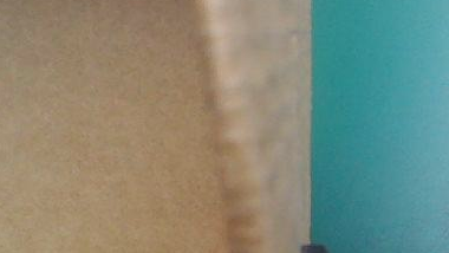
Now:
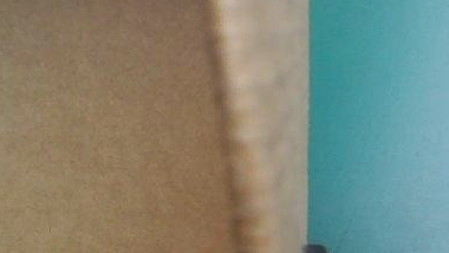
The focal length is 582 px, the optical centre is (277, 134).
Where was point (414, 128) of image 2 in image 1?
[407, 83]
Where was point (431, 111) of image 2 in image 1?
[421, 67]
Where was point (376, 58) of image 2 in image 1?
[371, 30]
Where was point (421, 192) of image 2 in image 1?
[416, 134]
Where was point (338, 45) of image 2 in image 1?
[339, 24]
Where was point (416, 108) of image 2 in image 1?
[408, 66]
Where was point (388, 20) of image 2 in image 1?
out of view
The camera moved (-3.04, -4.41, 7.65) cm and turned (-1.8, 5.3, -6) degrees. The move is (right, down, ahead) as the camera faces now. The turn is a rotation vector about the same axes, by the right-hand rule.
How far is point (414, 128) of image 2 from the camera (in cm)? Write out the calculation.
Same point in image 1: (407, 83)
Lens distortion: small
With the camera's turn undone = (407, 83) rotated by (1.8, -5.3, 6) degrees = (357, 76)
Shift in x = 357 - 414 = -57 px
Pixels from centre = 357 - 277 = 80 px
Depth = (focal length * move right - pixels from centre * move ahead) / shift = (582 * (-3.04) - 80 * 7.65) / (-57) = (-1769.28 - 612) / (-57) = -2381.28 / (-57) = 41.8 cm
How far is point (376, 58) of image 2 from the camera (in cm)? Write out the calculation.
Same point in image 1: (371, 30)
Lens distortion: small
With the camera's turn undone = (371, 30) rotated by (1.8, -5.3, 6) degrees = (328, 20)
Shift in x = 328 - 376 = -48 px
Pixels from centre = 328 - 277 = 51 px
Depth = (focal length * move right - pixels from centre * move ahead) / shift = (582 * (-3.04) - 51 * 7.65) / (-48) = (-1769.28 - 390.15) / (-48) = -2159.43 / (-48) = 45.0 cm
